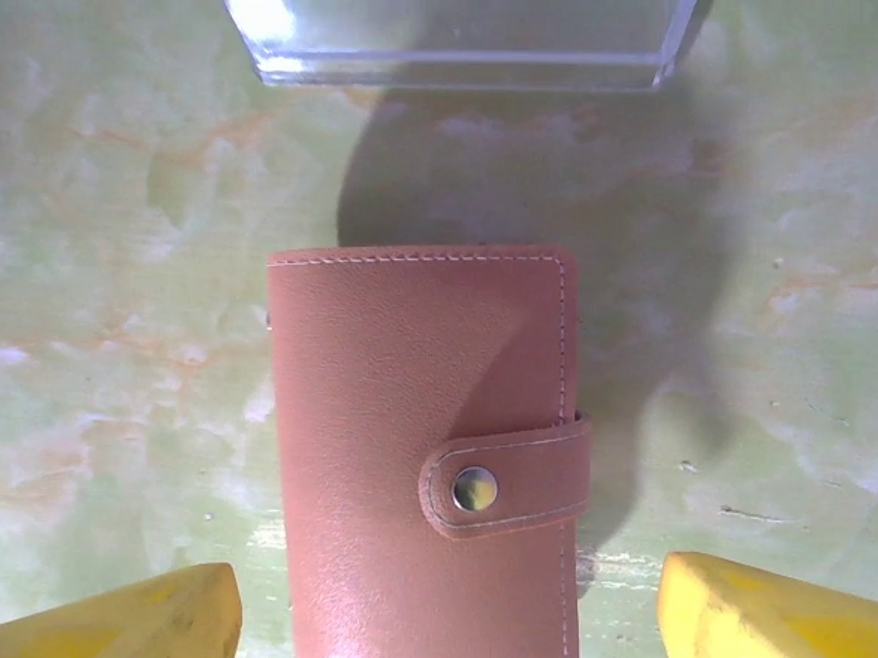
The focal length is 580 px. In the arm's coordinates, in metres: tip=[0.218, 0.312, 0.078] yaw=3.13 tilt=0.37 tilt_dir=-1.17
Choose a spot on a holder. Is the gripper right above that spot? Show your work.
Holder: at (427, 465)
Spot straight below the gripper: (470, 516)
Gap right in the picture ≈ -0.009 m
Gap up in the picture ≈ 0.011 m
Picture right, in the arm's axes = (cos(yaw), sin(yaw)) = (cos(3.13), sin(3.13)) = (-1.000, 0.012)
Picture up, in the arm's axes = (-sin(yaw), cos(yaw)) = (-0.012, -1.000)
Move = gap right × picture right + gap up × picture up = -0.009 × (-1.000, 0.012) + 0.011 × (-0.012, -1.000) = (0.009, -0.011) m
Target = tip + move = (0.218, 0.312) + (0.009, -0.011) = (0.227, 0.301) m
Length of the move = √(0.009² + (-0.011)²) = 0.014 m
Lined up (within 0.02 m)? 0.014 < 0.02, so yes
